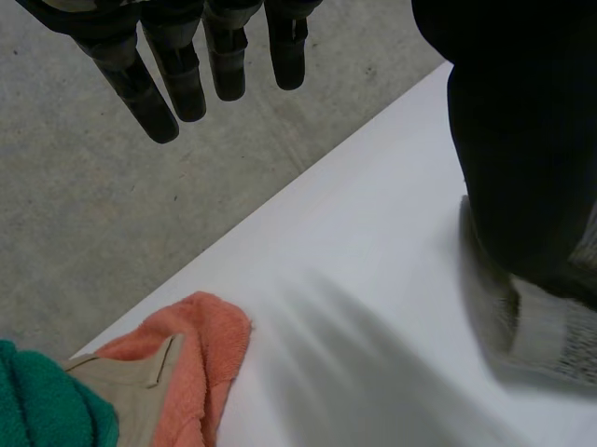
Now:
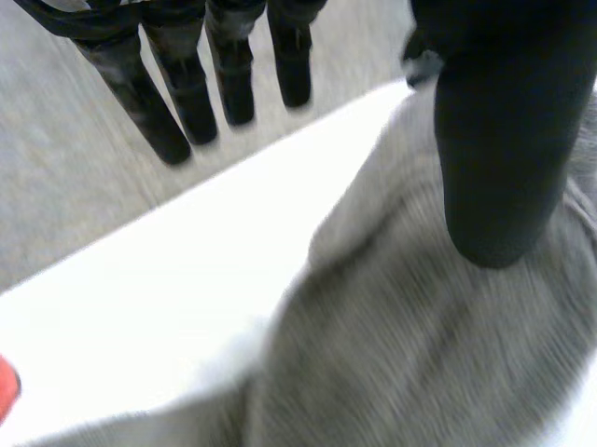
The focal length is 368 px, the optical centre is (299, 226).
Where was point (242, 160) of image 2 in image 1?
[378, 112]
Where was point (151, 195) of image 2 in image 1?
[297, 158]
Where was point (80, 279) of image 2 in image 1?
[259, 238]
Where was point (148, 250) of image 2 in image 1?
[315, 205]
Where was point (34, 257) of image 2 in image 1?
[211, 227]
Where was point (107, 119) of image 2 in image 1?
[254, 91]
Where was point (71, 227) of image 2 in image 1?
[236, 197]
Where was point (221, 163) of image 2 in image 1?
[358, 118]
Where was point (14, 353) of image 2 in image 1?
[229, 299]
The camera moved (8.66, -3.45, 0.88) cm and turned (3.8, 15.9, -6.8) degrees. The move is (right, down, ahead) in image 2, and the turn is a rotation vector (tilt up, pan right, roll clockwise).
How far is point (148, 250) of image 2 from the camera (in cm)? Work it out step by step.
In image 1: (315, 205)
Lens distortion: small
Without the rotation = (315, 205) rotated by (-3.8, -15.9, 6.8) degrees = (213, 225)
Shift in x = 213 − 148 = 65 px
Pixels from centre = 213 − 299 = -86 px
Depth = (focal length × move right − pixels from centre × move ahead) / shift = (368 × 8.66 − (-86) × 0.88) / 65 = (3186.88 − (-75.68)) / 65 = 3262.56 / 65 = 50.2 cm
